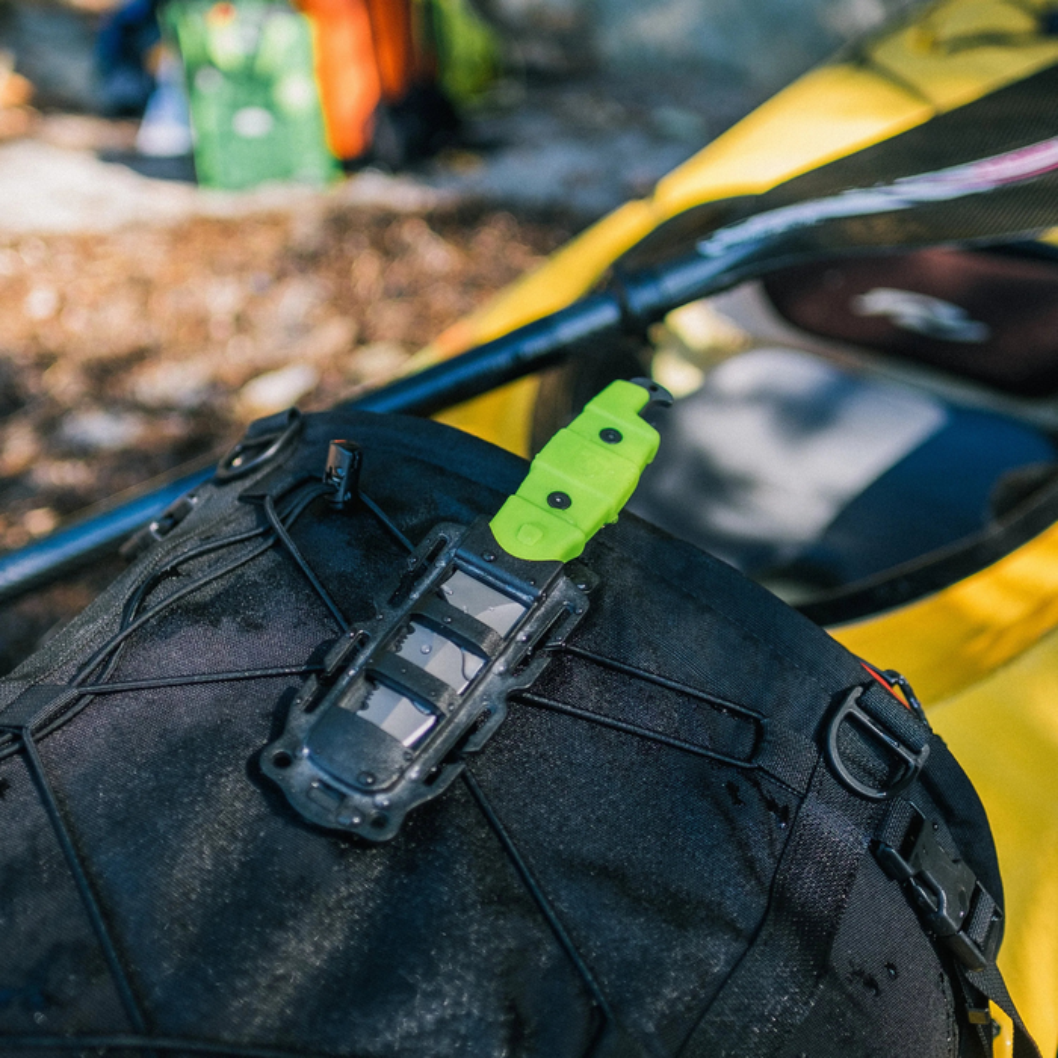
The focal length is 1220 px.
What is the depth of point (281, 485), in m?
0.534
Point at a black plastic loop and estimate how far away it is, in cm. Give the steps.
Position in the image: (880, 736)
Edges: (836, 712), (906, 788)
Apparent size = √((906 - 836)² + (788 - 712)²) = 103 px
Real size ≈ 3.9 cm
Depth = focal length · real size / apparent size = 1220 · 3.9 / 103 = 46.2 cm
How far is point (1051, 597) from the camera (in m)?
0.631
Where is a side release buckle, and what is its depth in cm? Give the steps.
Position in the image: (942, 892)
Edges: (904, 838), (989, 960)
Apparent size = √((989 - 904)² + (960 - 838)²) = 149 px
Real size ≈ 5.5 cm
Depth = focal length · real size / apparent size = 1220 · 5.5 / 149 = 45.0 cm
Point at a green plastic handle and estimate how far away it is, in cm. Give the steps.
Position in the image: (581, 478)
Edges: (516, 556), (655, 387)
Apparent size = √((655 - 516)² + (556 - 387)²) = 219 px
Real size ≈ 8.8 cm
Depth = focal length · real size / apparent size = 1220 · 8.8 / 219 = 49.0 cm
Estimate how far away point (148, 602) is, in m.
0.498
